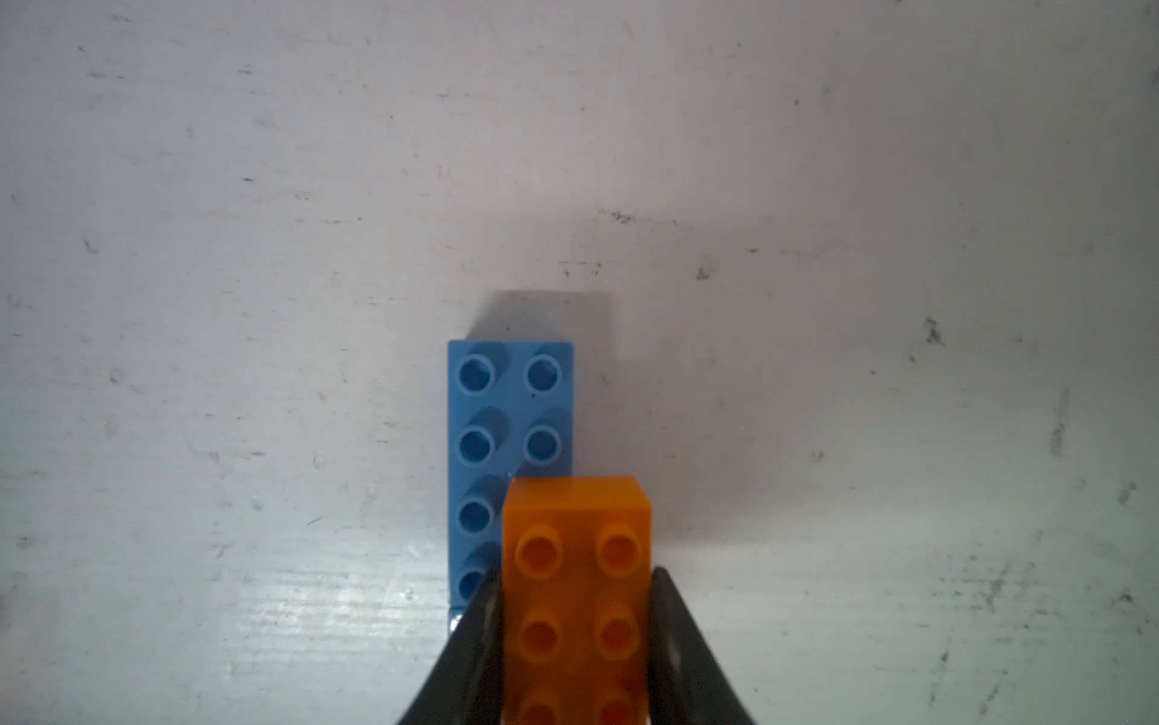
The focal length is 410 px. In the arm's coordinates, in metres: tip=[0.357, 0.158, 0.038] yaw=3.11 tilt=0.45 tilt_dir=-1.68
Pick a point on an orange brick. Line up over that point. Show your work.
Orange brick: pixel (577, 597)
Where the gripper would land: (578, 590)
Gap right in the picture ≈ -0.001 m
Gap up in the picture ≈ 0.005 m
Picture right, in the arm's axes = (cos(yaw), sin(yaw)) = (cos(3.11), sin(3.11)) = (-1.000, 0.032)
Picture up, in the arm's axes = (-sin(yaw), cos(yaw)) = (-0.032, -1.000)
Move = gap right · picture right + gap up · picture up = -0.001 · (-1.000, 0.032) + 0.005 · (-0.032, -1.000) = (0.001, -0.005) m
New position = tip + move = (0.357, 0.158) + (0.001, -0.005) = (0.358, 0.153) m
Distance to move = √(0.001² + (-0.005)²) = 0.005 m
Lined up already (within 0.02 m)? 0.005 < 0.02, so yes
